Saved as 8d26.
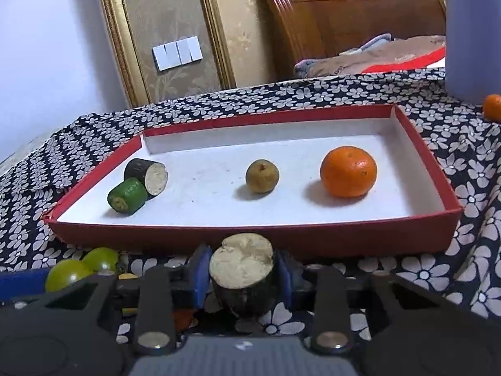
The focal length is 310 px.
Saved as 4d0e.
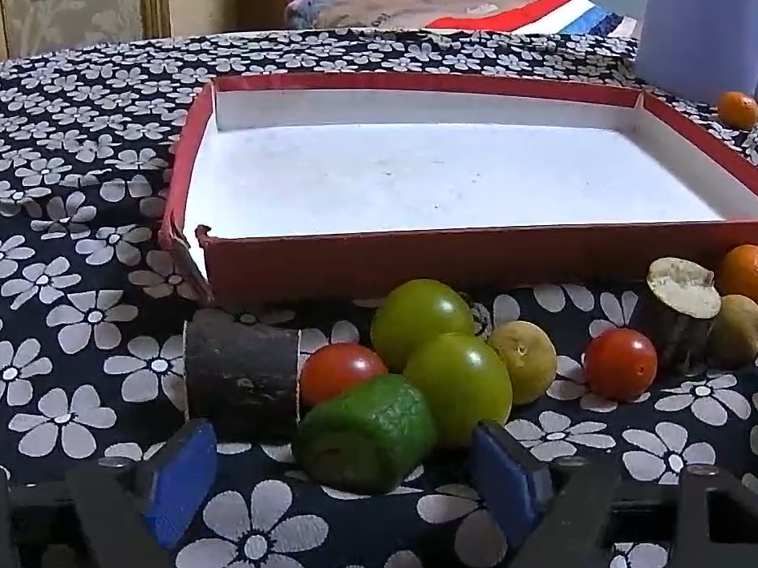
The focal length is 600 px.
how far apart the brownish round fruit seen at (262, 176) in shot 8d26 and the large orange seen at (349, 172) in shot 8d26 The distance from the brownish round fruit seen at (262, 176) in shot 8d26 to the large orange seen at (349, 172) in shot 8d26 is 7.0 cm.
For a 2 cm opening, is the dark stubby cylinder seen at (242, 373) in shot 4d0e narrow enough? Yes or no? No
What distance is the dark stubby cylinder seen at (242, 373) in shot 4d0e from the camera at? The estimated depth of the dark stubby cylinder seen at (242, 373) in shot 4d0e from the camera is 16.8 cm.
